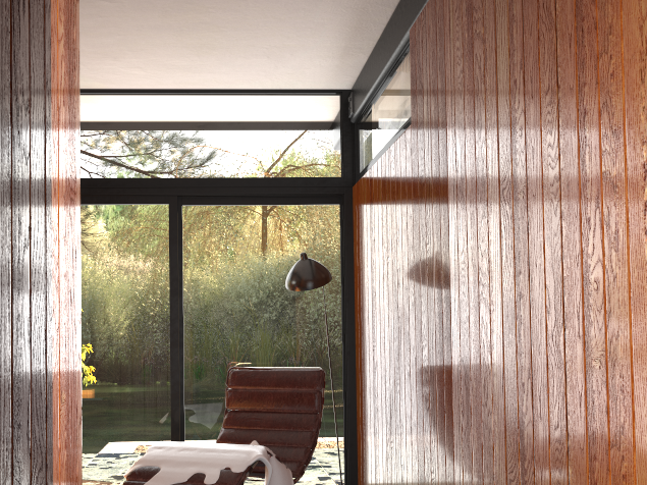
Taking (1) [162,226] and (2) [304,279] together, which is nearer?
(2) [304,279]

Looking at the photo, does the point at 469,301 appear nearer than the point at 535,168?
No

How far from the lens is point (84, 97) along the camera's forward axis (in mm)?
5513

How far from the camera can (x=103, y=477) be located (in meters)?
5.30

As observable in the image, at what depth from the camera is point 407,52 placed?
421 cm

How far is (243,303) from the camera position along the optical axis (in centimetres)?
554

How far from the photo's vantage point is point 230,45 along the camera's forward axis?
4.76 metres

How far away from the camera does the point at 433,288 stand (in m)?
3.55

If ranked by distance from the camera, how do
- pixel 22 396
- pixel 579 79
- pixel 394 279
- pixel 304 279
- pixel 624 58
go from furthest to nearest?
pixel 304 279, pixel 394 279, pixel 579 79, pixel 624 58, pixel 22 396

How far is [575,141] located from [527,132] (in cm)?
33

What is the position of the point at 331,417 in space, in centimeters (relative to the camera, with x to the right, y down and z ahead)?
(5, 108, 554)

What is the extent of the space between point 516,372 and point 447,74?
1.24 metres

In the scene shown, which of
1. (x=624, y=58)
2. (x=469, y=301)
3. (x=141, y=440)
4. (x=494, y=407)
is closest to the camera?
(x=624, y=58)

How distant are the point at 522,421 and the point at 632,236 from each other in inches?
32.6

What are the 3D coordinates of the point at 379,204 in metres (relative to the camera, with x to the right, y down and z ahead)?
(0.29, -0.20, 4.71)

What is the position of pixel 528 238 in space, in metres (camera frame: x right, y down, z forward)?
(0.55, -0.01, 2.49)

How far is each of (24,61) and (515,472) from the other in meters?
1.86

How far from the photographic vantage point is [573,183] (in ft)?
7.17

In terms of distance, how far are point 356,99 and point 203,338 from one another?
171 cm

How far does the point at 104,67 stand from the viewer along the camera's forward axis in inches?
200

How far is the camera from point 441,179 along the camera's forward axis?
11.3 feet

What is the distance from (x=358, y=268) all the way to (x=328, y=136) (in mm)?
868

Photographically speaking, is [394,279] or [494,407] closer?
[494,407]
